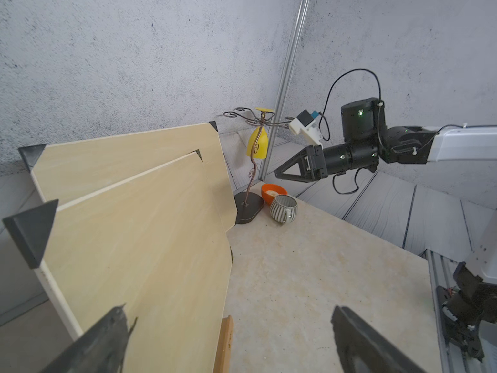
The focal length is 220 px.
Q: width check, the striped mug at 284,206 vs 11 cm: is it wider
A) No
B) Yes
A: A
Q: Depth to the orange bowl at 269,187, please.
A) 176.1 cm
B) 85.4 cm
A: B
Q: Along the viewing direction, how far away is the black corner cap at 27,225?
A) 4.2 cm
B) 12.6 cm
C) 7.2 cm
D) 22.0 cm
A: B
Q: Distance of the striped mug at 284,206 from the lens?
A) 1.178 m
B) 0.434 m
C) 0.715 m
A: C
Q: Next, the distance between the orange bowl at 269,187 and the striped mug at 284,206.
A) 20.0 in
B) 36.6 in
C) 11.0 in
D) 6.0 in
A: D
